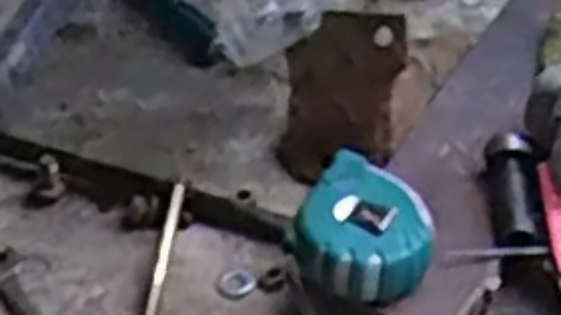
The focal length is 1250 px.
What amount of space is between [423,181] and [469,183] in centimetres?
3.4

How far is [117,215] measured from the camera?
95.6cm

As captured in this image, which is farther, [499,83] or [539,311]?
[499,83]

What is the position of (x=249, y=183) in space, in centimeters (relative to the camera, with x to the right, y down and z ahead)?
(-2.4, 2.0, 98.6)

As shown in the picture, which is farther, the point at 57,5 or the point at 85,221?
the point at 57,5

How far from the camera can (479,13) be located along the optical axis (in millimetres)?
1145

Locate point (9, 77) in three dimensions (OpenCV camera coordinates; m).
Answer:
(-0.222, -0.066, 1.058)

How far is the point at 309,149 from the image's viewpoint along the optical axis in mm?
964

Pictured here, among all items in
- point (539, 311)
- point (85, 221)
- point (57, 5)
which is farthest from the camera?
point (57, 5)

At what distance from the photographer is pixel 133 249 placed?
0.927 meters

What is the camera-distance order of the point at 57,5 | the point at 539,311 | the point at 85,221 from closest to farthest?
the point at 539,311 < the point at 85,221 < the point at 57,5

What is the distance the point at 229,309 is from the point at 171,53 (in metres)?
0.311

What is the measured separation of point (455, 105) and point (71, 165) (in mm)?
299

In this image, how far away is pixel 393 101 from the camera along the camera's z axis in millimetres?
942

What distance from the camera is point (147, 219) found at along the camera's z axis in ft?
3.074

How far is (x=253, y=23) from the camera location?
97.1cm

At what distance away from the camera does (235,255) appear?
3.033 ft

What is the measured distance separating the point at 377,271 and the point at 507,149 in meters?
0.166

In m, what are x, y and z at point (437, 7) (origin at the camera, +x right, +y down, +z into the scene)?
(0.151, -0.145, 1.199)

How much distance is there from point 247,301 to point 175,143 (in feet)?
0.630

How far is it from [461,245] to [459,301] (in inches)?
2.83

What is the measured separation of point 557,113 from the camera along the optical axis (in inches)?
33.05

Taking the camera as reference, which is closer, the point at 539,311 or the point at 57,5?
the point at 539,311
